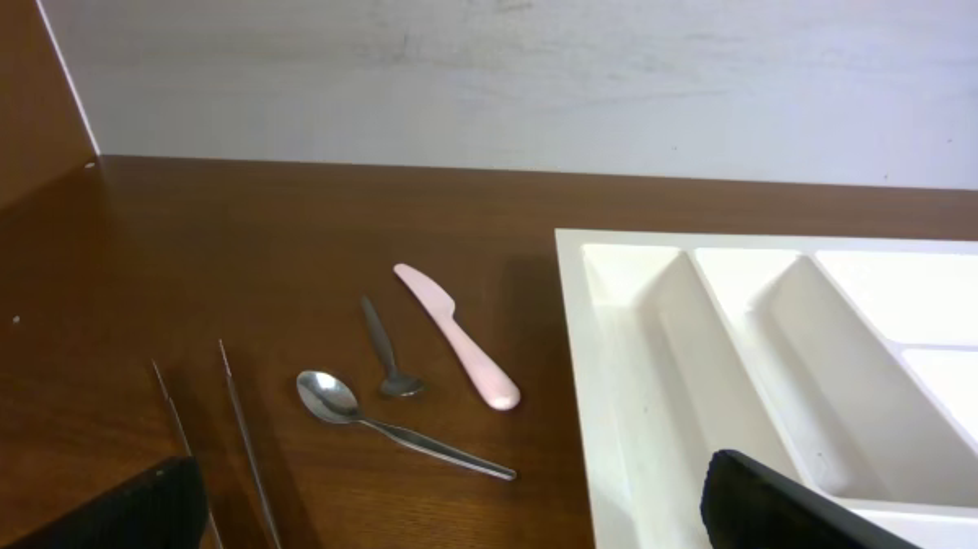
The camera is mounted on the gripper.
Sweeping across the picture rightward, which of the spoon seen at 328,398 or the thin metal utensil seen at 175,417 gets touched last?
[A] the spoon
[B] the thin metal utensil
A
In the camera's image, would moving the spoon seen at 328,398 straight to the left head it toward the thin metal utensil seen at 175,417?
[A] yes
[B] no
A
